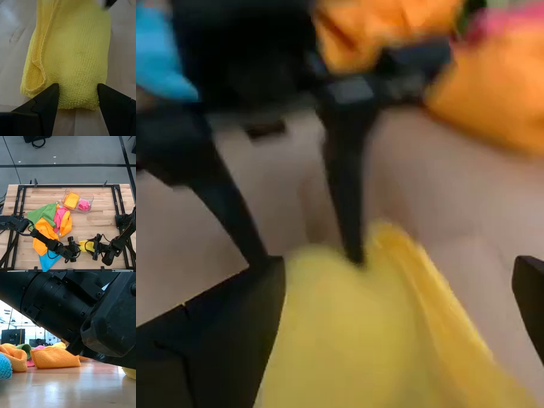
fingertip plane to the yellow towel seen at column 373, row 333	4 centimeters.
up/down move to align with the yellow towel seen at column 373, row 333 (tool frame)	Down by 5 centimeters.
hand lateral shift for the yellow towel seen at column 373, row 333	Left by 1 centimeter.
